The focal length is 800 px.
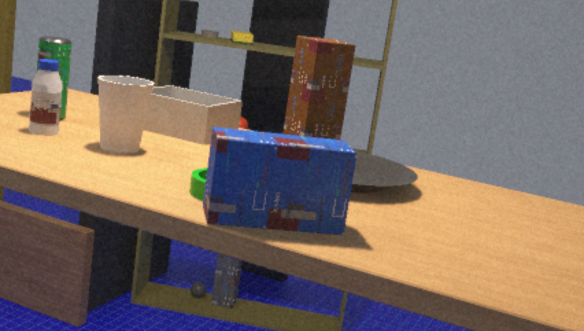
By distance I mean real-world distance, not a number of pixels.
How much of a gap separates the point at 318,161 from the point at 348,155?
35mm

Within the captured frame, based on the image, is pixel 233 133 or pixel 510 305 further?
pixel 233 133

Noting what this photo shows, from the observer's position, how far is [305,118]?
1.292m

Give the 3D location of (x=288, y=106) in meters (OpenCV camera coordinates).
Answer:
(-0.006, -0.099, 1.338)

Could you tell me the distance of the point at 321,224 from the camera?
92.8 centimetres

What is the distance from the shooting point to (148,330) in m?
2.606

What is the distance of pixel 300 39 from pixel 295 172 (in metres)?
0.452

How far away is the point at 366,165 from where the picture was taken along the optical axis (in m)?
1.270

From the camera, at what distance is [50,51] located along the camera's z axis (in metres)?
1.273

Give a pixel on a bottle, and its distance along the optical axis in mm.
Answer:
[45, 99], 1186 mm

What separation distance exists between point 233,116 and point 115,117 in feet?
0.899

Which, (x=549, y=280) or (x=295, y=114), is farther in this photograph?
(x=295, y=114)

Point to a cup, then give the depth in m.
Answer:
(122,111), 1.141 m

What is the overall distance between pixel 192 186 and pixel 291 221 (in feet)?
0.503

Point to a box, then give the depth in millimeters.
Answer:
(318, 88), 1283 millimeters

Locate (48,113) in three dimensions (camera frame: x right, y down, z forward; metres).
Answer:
(-0.368, -0.079, 1.193)

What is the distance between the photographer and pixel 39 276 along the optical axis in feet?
8.456

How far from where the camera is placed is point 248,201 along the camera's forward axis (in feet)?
2.970

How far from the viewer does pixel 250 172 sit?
89.7 centimetres

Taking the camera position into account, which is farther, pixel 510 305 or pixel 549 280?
pixel 549 280
